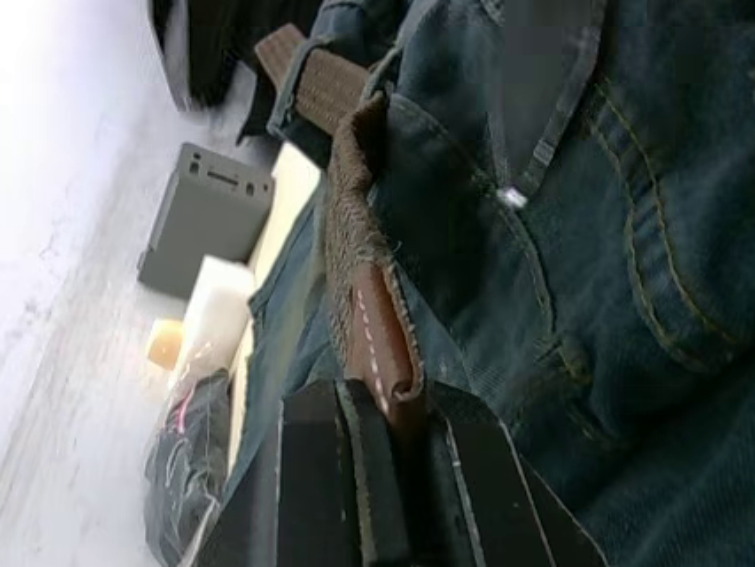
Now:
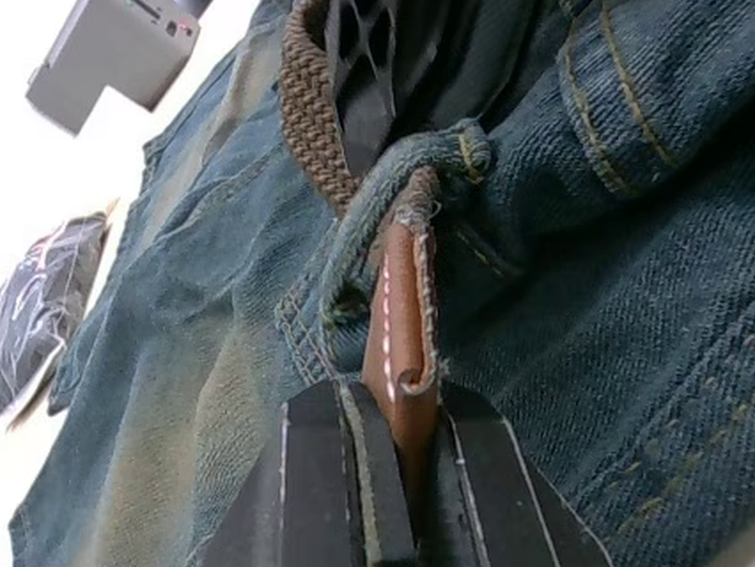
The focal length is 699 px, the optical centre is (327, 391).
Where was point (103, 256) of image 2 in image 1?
[233, 410]
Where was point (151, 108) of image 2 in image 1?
[246, 262]
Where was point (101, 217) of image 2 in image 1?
[224, 372]
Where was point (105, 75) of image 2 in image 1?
[202, 246]
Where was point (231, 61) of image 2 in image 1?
[310, 212]
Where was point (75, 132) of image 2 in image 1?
[186, 298]
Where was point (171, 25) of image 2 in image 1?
[248, 187]
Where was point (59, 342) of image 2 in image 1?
[211, 501]
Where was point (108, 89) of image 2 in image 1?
[207, 258]
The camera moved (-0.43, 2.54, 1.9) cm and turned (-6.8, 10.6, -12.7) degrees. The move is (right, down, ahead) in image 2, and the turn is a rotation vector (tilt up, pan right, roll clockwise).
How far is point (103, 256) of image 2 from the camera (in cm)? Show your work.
Match in image 1: (233, 410)
Lens distortion: small
Without the rotation = (233, 410) rotated by (6.8, -10.6, 12.7) degrees = (104, 289)
Parallax in y = 289 − 256 = 33 px
Pixels from centre = 289 − 391 = -102 px
Depth = (focal length × move down − pixels from centre × move ahead) ÷ parallax = (699 × 2.54 − (-102) × 1.9) ÷ 33 = (1775.46 − (-193.8)) ÷ 33 = 1969.26 ÷ 33 = 59.7 cm
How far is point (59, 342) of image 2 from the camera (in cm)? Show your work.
Match in image 1: (211, 501)
Lens distortion: small
Without the rotation = (211, 501) rotated by (6.8, -10.6, 12.7) degrees = (62, 377)
Parallax in y = 377 − 342 = 35 px
Pixels from centre = 377 − 391 = -14 px
Depth = (focal length × move down − pixels from centre × move ahead) ÷ parallax = (699 × 2.54 − (-14) × 1.9) ÷ 35 = (1775.46 − (-26.6)) ÷ 35 = 1802.06 ÷ 35 = 51.5 cm
